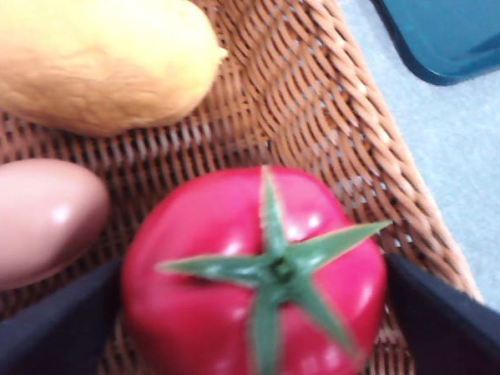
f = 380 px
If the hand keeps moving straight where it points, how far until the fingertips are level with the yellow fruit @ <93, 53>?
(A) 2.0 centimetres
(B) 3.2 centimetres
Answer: B
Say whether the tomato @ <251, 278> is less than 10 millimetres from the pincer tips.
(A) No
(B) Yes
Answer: A
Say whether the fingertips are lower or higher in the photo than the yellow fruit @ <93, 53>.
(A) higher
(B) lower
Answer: B
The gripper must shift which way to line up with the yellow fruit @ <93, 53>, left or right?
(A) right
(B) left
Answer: B
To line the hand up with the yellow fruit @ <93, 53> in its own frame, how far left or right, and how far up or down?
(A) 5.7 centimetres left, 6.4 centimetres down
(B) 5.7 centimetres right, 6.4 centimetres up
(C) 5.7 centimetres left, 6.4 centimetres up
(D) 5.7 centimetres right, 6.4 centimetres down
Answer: C
